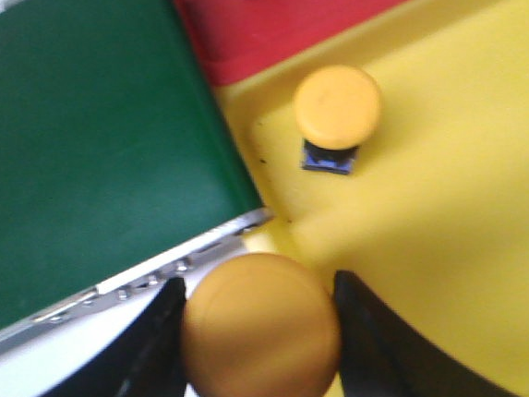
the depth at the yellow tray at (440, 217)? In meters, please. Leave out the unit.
0.259
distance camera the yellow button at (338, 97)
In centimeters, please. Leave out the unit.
20.0
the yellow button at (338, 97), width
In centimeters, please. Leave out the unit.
3.7
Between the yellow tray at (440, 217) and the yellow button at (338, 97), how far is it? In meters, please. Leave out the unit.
0.107
